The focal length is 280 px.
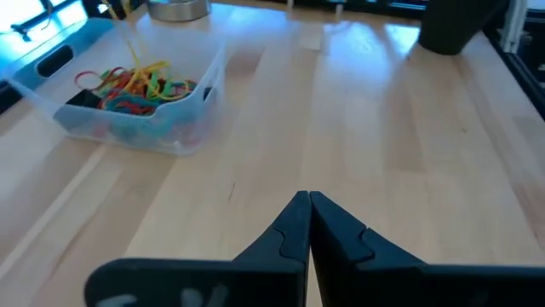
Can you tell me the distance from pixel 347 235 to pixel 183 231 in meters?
0.218

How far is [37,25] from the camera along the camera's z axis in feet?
7.822

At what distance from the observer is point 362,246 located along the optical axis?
6.4 centimetres

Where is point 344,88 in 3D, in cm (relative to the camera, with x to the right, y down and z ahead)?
(10.4, -10.3, 41.3)

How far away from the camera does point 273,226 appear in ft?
0.244

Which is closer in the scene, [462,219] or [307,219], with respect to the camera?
[307,219]

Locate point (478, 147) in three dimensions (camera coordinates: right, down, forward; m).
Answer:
(0.255, -0.011, 0.343)

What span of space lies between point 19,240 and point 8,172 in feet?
0.300

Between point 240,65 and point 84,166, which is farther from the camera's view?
point 240,65

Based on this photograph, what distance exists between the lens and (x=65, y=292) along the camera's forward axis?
0.217 meters

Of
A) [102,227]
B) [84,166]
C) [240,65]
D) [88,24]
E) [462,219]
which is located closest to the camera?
[102,227]

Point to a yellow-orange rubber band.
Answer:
(152, 67)

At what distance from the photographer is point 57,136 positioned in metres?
0.324

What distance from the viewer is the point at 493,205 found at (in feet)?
0.946

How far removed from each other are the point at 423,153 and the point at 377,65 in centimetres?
19.6

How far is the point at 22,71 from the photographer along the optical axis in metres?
0.283

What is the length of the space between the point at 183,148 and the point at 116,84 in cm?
11.9

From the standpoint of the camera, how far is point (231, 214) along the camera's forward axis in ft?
0.879
